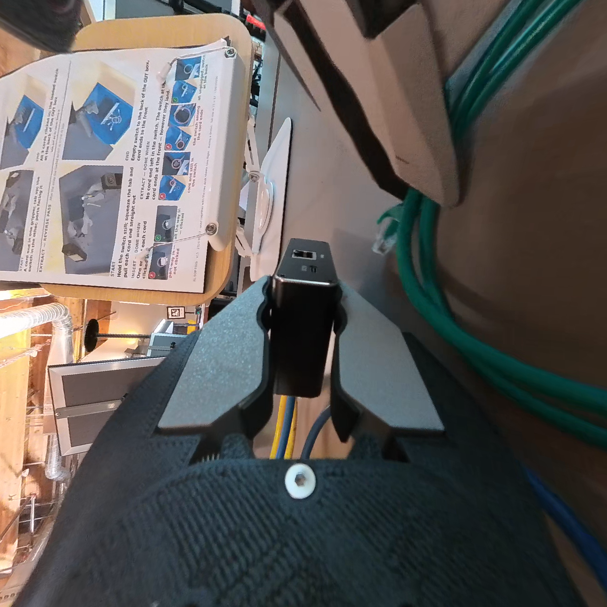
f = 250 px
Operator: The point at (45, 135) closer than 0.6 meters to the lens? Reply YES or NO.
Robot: YES.
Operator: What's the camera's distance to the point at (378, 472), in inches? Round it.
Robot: 2
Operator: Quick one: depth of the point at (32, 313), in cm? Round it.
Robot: 327
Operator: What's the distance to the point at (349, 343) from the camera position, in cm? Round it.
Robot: 9
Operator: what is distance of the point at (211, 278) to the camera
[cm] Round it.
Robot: 27
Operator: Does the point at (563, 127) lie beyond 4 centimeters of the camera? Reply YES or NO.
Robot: YES.
